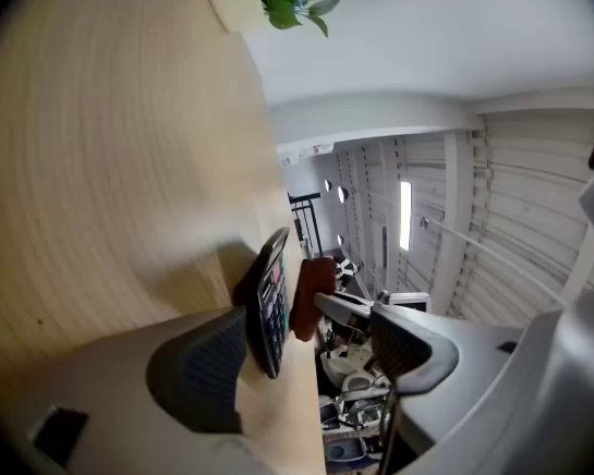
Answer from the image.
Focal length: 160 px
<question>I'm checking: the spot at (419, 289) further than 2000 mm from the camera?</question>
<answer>yes</answer>
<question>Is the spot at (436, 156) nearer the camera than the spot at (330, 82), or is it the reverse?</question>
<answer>the spot at (330, 82)</answer>
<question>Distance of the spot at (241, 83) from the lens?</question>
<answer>about 288 mm</answer>
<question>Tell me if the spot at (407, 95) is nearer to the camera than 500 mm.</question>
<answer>no</answer>
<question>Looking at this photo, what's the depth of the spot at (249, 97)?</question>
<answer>about 342 mm</answer>
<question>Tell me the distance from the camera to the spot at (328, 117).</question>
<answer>about 1060 mm</answer>
